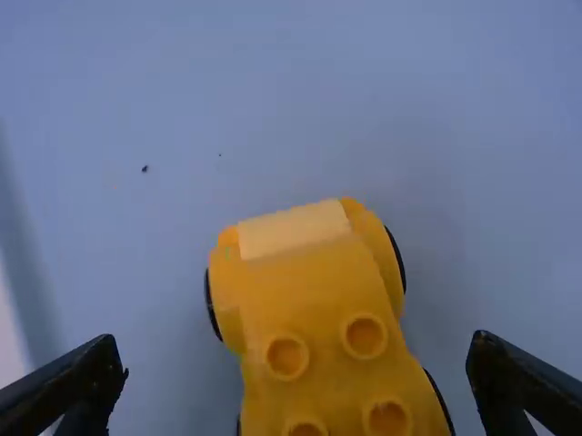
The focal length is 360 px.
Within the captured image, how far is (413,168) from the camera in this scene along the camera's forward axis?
139 mm

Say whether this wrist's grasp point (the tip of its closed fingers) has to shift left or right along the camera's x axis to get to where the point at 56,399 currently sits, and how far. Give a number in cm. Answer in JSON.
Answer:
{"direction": "left", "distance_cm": 4.8}

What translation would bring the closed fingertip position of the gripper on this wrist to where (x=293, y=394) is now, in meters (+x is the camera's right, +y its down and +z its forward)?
(0.000, 0.001, -0.020)

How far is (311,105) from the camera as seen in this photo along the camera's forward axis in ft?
0.486

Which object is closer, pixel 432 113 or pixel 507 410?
pixel 507 410

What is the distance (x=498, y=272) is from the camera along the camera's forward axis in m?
0.129

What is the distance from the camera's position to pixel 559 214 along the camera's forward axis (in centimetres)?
13.2

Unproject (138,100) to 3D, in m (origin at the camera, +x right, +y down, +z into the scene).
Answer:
(-0.066, -0.053, 0.153)

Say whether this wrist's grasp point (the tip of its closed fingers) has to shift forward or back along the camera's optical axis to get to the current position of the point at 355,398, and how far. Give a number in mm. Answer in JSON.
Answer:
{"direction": "back", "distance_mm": 21}

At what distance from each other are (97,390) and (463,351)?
0.113m

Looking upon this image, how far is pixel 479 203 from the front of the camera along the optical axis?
0.135m

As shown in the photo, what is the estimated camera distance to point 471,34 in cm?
15.3

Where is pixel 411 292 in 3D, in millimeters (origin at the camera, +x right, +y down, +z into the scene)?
(43, 26, 129)

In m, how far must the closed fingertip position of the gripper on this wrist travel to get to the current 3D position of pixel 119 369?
0.047

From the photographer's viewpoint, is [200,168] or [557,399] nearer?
[557,399]

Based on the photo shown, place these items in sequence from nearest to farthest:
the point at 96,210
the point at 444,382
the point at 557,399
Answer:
the point at 557,399 < the point at 444,382 < the point at 96,210

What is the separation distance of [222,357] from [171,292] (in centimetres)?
3.0

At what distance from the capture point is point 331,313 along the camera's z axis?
0.254ft

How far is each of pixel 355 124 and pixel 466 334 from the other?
89mm

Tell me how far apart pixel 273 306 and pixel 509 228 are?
102mm

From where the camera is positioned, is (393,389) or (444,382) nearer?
(393,389)

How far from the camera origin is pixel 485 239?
5.18 inches

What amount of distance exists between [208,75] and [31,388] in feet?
0.426

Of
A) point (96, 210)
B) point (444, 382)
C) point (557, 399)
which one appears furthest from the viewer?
point (96, 210)

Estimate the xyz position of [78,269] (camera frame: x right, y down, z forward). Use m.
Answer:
(-0.082, 0.018, 0.135)

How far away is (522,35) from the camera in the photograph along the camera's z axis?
0.151m

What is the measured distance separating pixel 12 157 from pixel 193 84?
8.2cm
